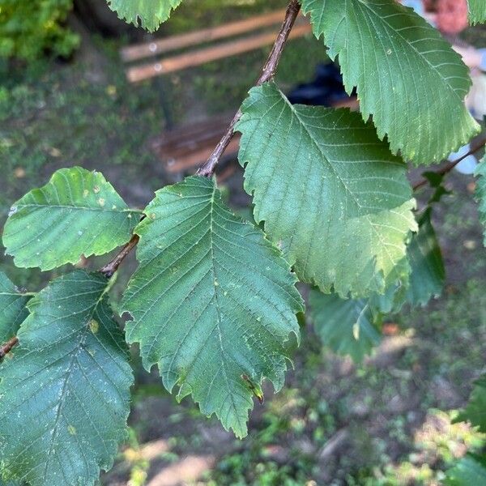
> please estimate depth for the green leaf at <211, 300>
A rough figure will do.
It's about 0.36 m away.
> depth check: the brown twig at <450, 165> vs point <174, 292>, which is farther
My answer is the brown twig at <450, 165>.
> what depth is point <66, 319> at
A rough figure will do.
Looks like 0.37 m.
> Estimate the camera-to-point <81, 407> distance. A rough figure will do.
Point <81, 407> sits about 0.36 m away.
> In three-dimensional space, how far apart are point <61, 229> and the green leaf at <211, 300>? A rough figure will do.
Roughly 0.07 m in a straight line.
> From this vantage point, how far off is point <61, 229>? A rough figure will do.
Depth: 0.38 m.
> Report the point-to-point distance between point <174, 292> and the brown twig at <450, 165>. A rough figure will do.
About 0.16 m.
